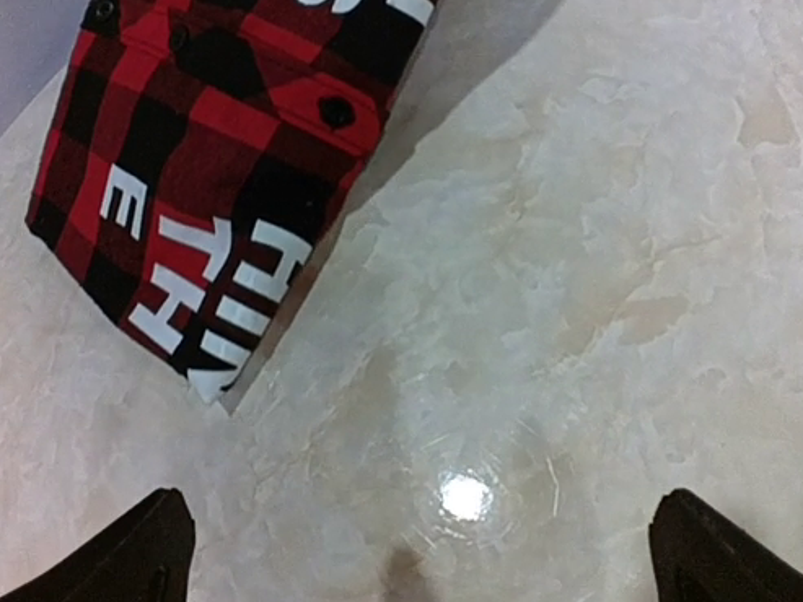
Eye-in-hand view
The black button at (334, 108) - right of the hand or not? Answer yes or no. no
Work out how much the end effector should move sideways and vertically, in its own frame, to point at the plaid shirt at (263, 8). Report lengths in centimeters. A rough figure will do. left 7 centimeters, then up 9 centimeters
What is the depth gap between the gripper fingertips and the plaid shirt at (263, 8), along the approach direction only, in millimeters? 171 millimeters
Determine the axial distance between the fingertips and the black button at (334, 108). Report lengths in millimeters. 149 millimeters
